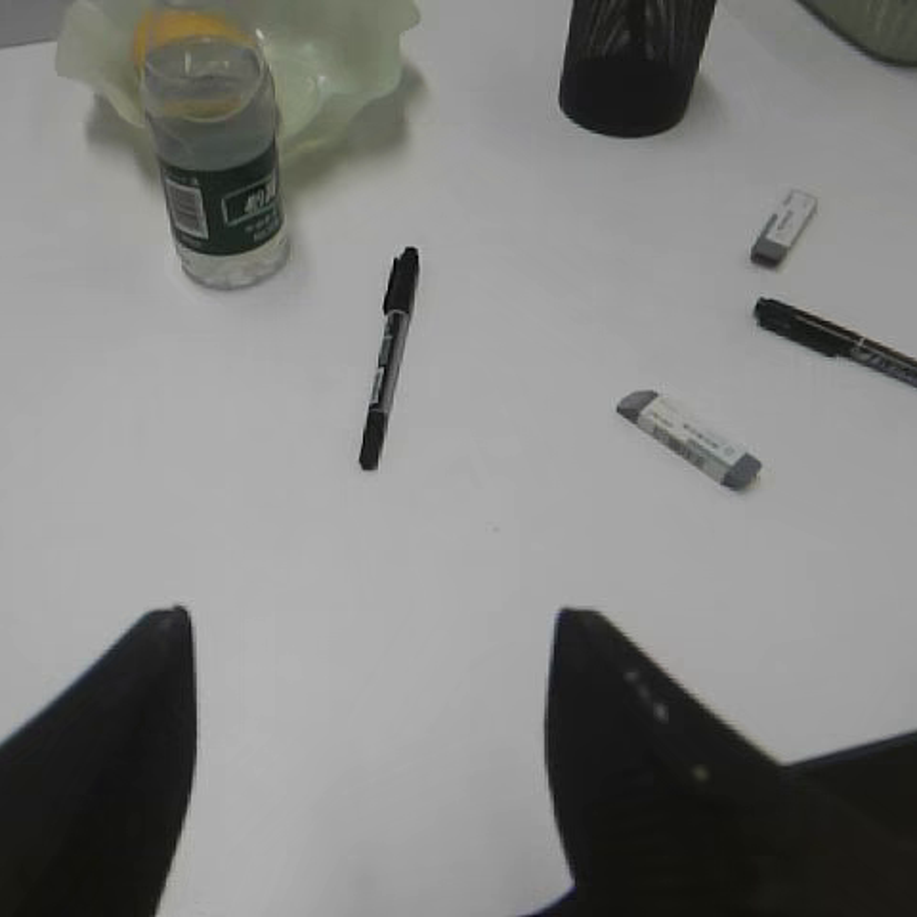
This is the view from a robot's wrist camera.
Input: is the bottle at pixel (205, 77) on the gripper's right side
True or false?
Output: False.
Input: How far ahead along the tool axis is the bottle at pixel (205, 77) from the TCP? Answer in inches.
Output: 13.3 inches forward.
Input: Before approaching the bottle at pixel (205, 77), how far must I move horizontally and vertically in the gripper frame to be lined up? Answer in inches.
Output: 2.6 inches left; 2.7 inches up.
